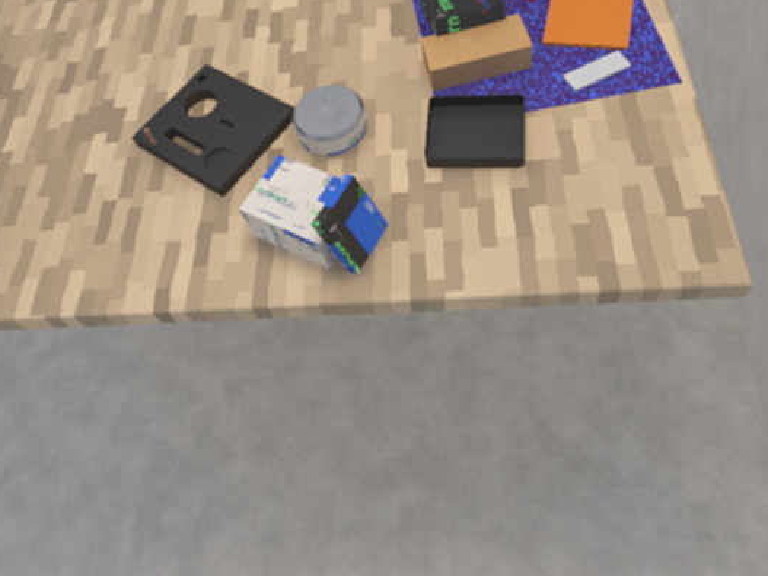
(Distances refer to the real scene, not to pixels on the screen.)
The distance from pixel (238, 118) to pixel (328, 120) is 123 mm.
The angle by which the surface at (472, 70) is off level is 90 deg.
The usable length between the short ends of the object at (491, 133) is 105 mm.
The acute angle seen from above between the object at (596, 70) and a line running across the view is 25 deg.
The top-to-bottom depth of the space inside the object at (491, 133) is 17 mm.
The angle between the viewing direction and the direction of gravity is 28 deg.
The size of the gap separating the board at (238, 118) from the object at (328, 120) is 9 mm.
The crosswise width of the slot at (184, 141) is 15 mm.
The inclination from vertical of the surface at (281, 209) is 90 deg.
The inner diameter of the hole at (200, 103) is 44 mm.
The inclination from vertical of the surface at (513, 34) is 90 deg.
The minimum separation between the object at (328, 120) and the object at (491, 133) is 72 mm.
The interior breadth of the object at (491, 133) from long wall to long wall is 88 mm.
